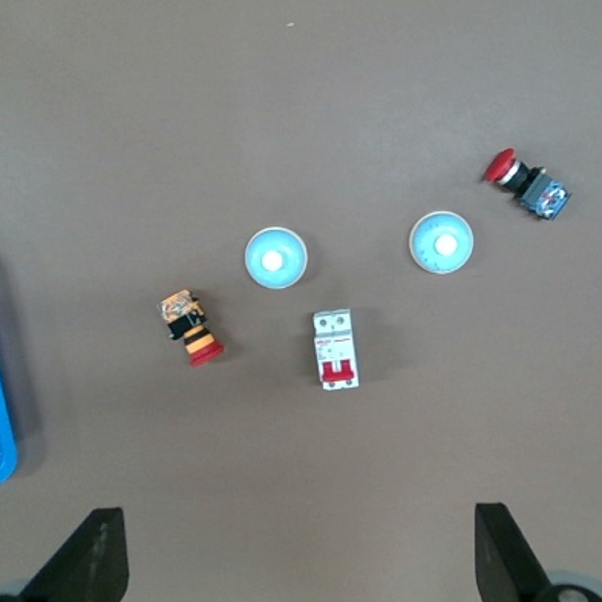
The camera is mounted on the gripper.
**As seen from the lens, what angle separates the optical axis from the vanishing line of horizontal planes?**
79°

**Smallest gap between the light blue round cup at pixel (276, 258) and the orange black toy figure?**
6 centimeters

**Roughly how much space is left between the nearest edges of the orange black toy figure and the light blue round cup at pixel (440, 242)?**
22 centimeters

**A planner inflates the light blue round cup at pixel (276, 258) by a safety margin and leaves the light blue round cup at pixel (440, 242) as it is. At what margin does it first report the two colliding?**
10 centimeters

